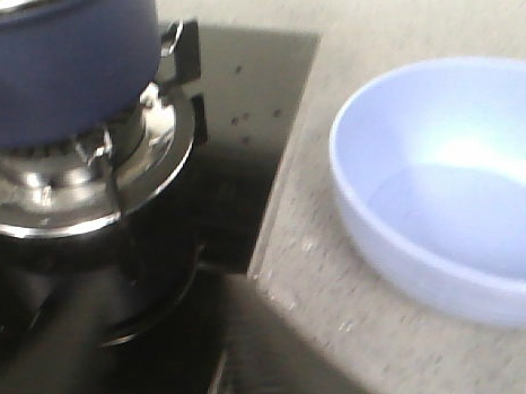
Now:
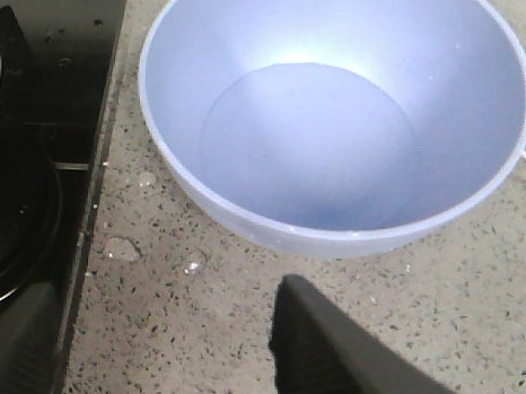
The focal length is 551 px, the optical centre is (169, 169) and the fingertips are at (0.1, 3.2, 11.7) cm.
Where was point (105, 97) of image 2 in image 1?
[278, 170]
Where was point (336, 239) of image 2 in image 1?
[508, 290]
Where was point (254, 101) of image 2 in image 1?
[416, 191]
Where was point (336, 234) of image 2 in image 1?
[508, 283]
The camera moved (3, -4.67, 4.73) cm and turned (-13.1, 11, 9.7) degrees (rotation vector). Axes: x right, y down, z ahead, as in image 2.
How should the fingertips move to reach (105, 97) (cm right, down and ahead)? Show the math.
Same point in image 1: (278, 170)
Lens distortion: small
Corrected for the turn = (278, 170) rotated by (13.1, -11, -9.7) degrees = (160, 33)
Parallax in y = 33 - 97 = -64 px
Pixels from centre = 33 - 169 = -136 px
Depth = (focal length * move down - pixels from centre * move ahead) / parallax = (551 * (-4.67) - (-136) * 4.73) / (-64) = (-2573.17 - (-643.28)) / (-64) = -1929.89 / (-64) = 30.2 cm
Right of the camera = (x - centre x) * depth / focal length = (105 - 169) * 30.2 / 551 = -3.5 cm
Down from the camera = (y - centre y) * depth / focal length = (97 - 169) * 30.2 / 551 = -3.9 cm
Offset = (right, down, depth) - fingertips = (-3.5, -3.9, 30.2) - (0.1, 3.2, 11.7) = (-3.6, -7.1, 18.5) cm
Between the fingers? no
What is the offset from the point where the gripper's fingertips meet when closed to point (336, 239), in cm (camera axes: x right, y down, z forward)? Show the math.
Same point in image 1: (508, 290)
Lens distortion: small
Corrected for the turn = (508, 290) rotated by (13.1, -11, -9.7) degrees = (377, 113)
Parallax in y = 113 - 239 = -126 px
Pixels from centre = 113 - 169 = -56 px
Depth = (focal length * move down - pixels from centre * move ahead) / parallax = (551 * (-4.67) - (-56) * 4.73) / (-126) = (-2573.17 - (-264.88)) / (-126) = -2308.29 / (-126) = 18.3 cm
Right of the camera = (x - centre x) * depth / focal length = (336 - 169) * 18.3 / 551 = 5.5 cm
Down from the camera = (y - centre y) * depth / focal length = (239 - 169) * 18.3 / 551 = 2.3 cm
Offset = (right, down, depth) - fingertips = (5.5, 2.3, 18.3) - (0.1, 3.2, 11.7) = (5.4, -0.9, 6.6) cm
Between the fingers? no
